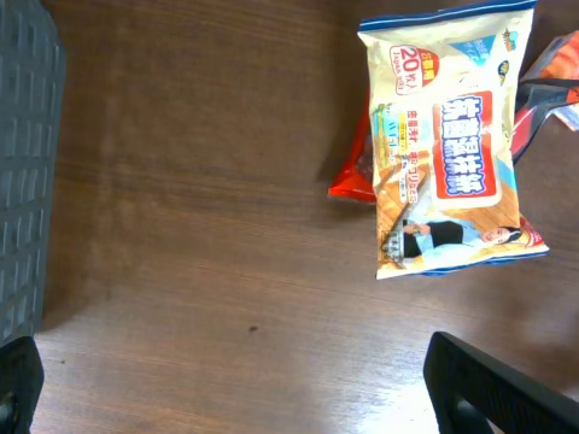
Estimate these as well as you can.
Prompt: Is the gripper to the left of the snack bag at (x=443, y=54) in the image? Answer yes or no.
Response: yes

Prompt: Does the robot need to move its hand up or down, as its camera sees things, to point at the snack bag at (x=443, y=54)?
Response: up

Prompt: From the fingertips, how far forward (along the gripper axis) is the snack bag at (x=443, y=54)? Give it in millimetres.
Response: 253mm

